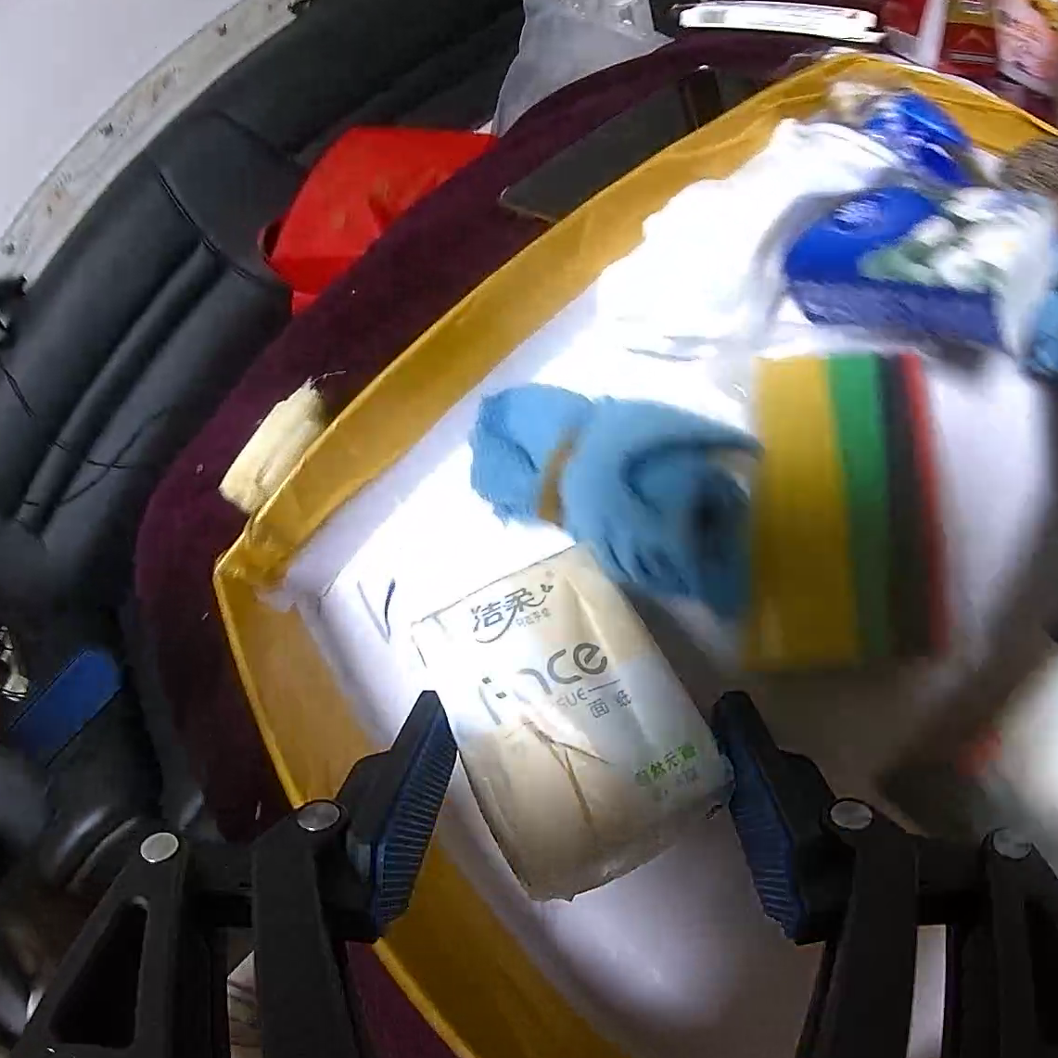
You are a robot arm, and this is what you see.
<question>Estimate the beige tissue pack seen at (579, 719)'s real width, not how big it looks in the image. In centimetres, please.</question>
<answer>4.6 centimetres.</answer>
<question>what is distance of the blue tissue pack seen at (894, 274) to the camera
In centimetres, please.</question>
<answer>11.3 centimetres.</answer>
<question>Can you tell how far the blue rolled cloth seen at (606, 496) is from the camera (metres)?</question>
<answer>0.125 metres.</answer>
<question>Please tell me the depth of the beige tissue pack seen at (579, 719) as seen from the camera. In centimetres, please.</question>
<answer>10.8 centimetres.</answer>
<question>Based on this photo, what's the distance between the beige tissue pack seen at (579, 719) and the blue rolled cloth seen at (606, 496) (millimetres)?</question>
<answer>48 millimetres.</answer>
